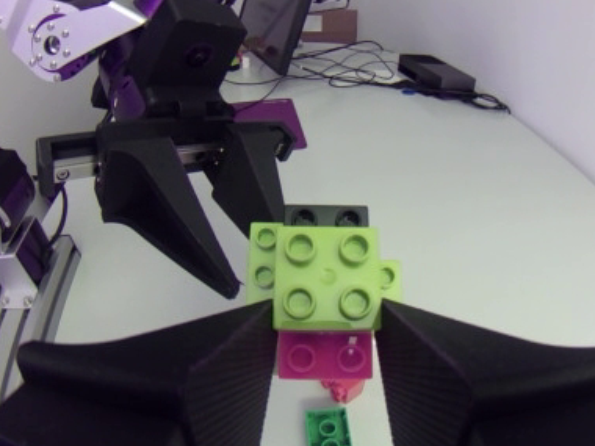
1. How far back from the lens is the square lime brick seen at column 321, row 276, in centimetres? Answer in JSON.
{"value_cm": 10.7}
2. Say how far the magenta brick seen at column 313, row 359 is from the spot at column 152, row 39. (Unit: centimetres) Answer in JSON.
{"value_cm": 16.3}
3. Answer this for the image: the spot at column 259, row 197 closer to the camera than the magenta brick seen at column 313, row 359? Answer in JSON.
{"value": false}
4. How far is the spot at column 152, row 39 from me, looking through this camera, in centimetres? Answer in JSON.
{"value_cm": 15.3}
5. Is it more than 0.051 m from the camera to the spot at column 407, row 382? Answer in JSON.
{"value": true}
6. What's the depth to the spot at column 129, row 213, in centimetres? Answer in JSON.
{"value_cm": 16.9}
